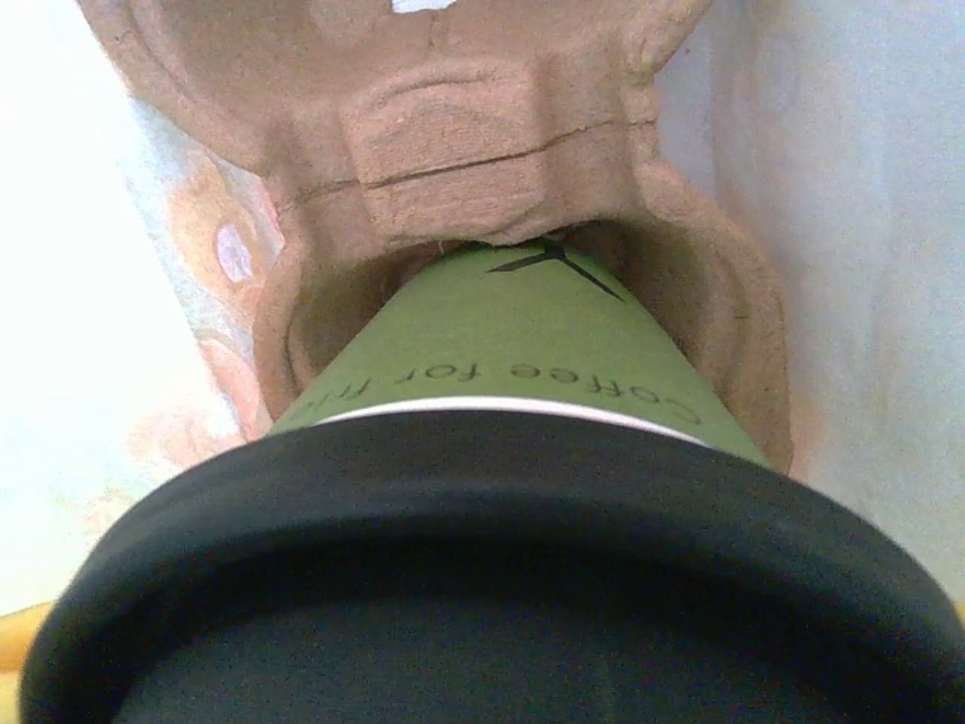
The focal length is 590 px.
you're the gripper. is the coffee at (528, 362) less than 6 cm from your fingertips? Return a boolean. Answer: True
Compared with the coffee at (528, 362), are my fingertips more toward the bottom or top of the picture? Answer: Bottom
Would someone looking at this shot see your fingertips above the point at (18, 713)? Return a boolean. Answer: True
